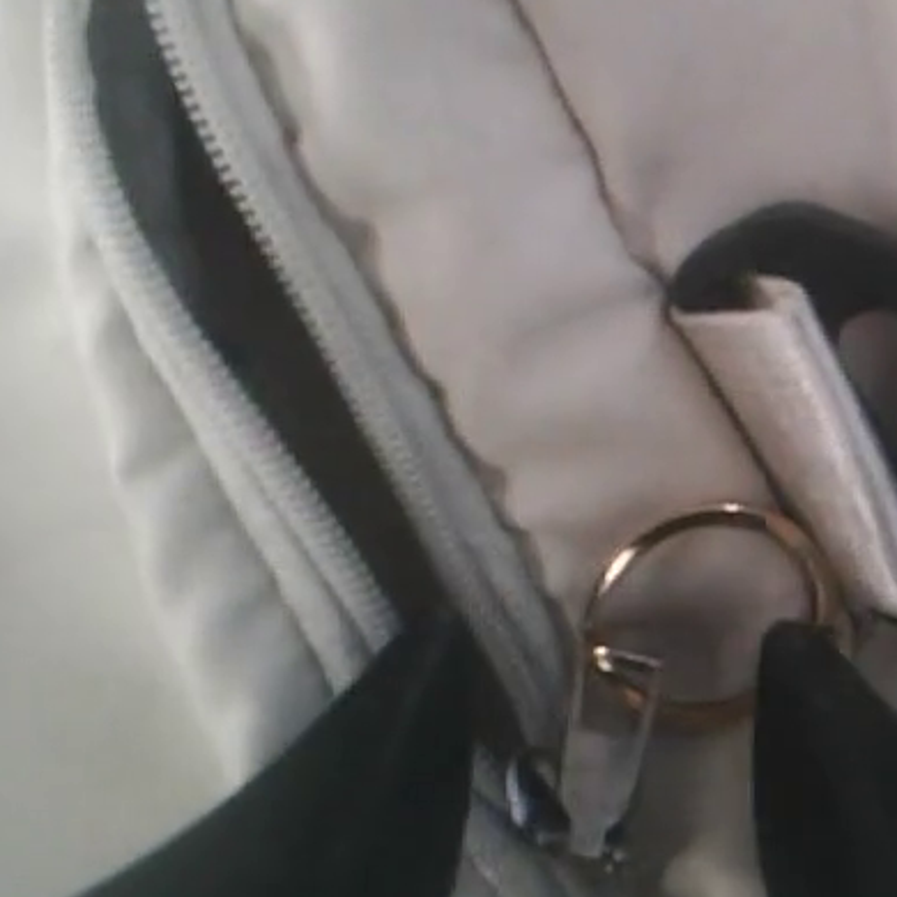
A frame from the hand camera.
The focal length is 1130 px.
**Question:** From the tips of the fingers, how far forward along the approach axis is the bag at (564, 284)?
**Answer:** 0.4 inches.

